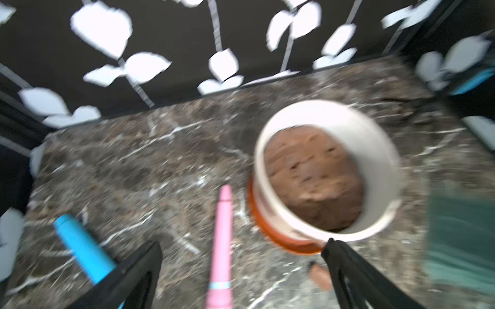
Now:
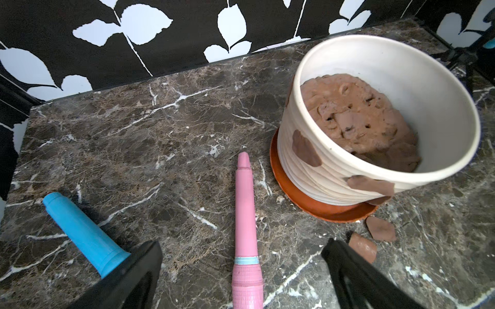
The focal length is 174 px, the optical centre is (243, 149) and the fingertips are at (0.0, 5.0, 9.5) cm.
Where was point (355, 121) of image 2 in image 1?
[313, 172]
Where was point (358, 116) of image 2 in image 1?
[317, 167]
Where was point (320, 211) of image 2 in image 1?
[286, 242]
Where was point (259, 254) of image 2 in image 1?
[232, 278]
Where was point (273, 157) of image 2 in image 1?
[250, 192]
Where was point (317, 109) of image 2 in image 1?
[283, 159]
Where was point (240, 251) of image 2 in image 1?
[213, 277]
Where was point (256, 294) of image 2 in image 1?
out of view
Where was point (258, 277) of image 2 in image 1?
[227, 300]
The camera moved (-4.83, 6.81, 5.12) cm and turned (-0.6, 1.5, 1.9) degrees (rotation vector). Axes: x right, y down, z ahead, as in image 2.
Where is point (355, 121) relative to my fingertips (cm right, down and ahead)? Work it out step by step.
Match in image 1: (313, 172)
Lens distortion: small
With the camera's turn undone = (313, 172) rotated by (0.6, -1.5, -1.9) degrees = (308, 168)
Parallax in x = 308 - 355 = -47 px
Pixels from centre = 308 - 243 = 65 px
Depth = (focal length * move right - pixels from centre * move ahead) / parallax = (174 * (-4.83) - 65 * 5.12) / (-47) = (-840.42 - 332.8) / (-47) = -1173.22 / (-47) = 25.0 cm
Right of the camera ≈ 16.2 cm
Down from the camera ≈ -3.8 cm
Offset = (right, down, depth) - fingertips = (16.2, -3.8, 25.0) - (0.0, 5.0, 9.5) = (16.2, -8.8, 15.5) cm
Between the fingers? no
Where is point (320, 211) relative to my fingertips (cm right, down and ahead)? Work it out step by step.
Match in image 1: (286, 242)
Lens distortion: small
With the camera's turn undone = (286, 242) rotated by (0.6, -1.5, -1.9) degrees = (284, 238)
Parallax in x = 284 - 320 = -36 px
Pixels from centre = 284 - 243 = 41 px
Depth = (focal length * move right - pixels from centre * move ahead) / parallax = (174 * (-4.83) - 41 * 5.12) / (-36) = (-840.42 - 209.92) / (-36) = -1050.34 / (-36) = 29.2 cm
Right of the camera ≈ 13.0 cm
Down from the camera ≈ 9.7 cm
Offset = (right, down, depth) - fingertips = (13.0, 9.7, 29.2) - (0.0, 5.0, 9.5) = (13.0, 4.7, 19.7) cm
Between the fingers? no
